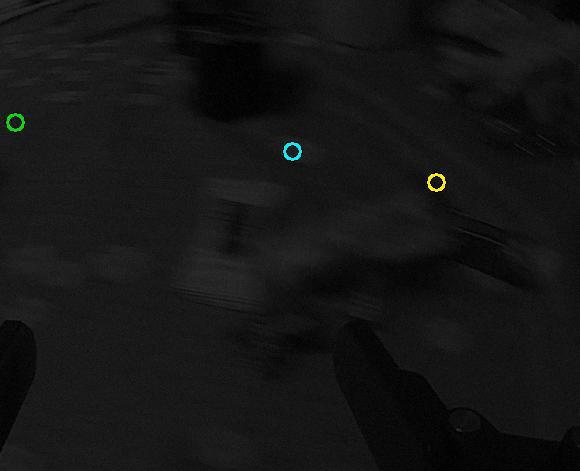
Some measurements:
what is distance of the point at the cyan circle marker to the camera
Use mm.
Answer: 289 mm.
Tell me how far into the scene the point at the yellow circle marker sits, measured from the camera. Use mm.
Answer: 272 mm.
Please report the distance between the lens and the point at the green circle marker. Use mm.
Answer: 299 mm.
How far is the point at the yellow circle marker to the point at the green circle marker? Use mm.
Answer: 304 mm.
